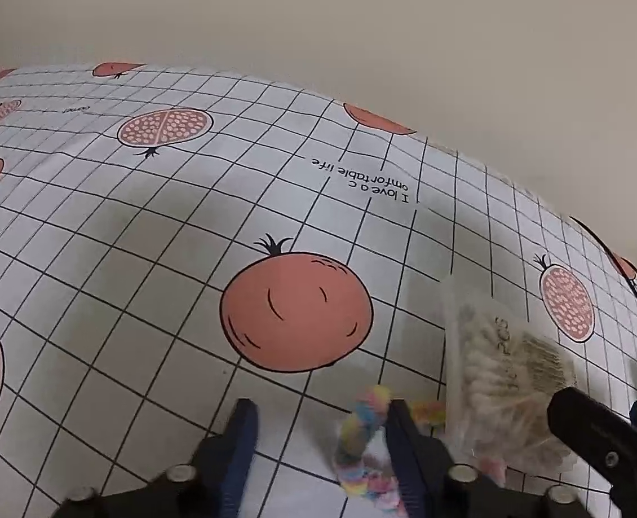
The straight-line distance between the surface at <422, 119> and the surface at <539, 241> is 15.9 cm.
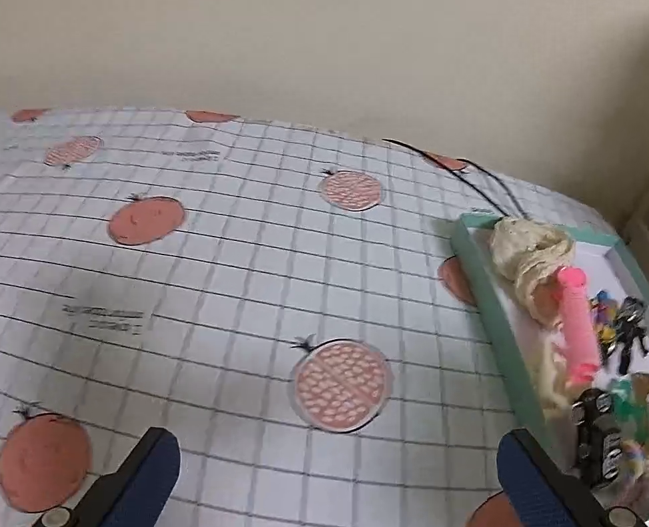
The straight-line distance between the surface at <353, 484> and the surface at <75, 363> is 19.2 cm.
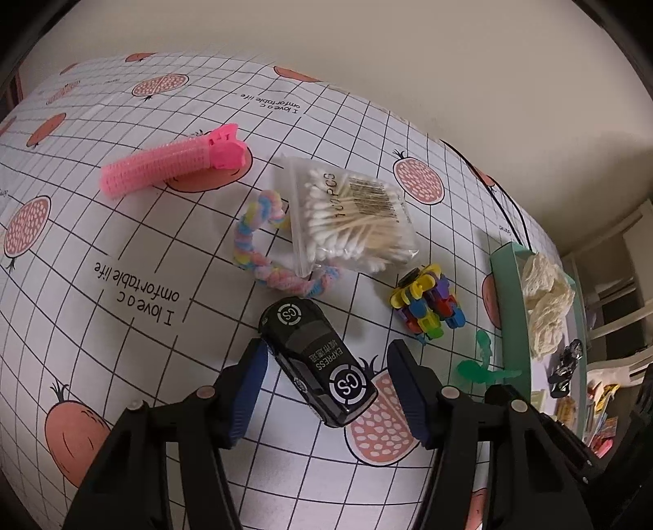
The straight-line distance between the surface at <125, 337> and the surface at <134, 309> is 1.7 cm.
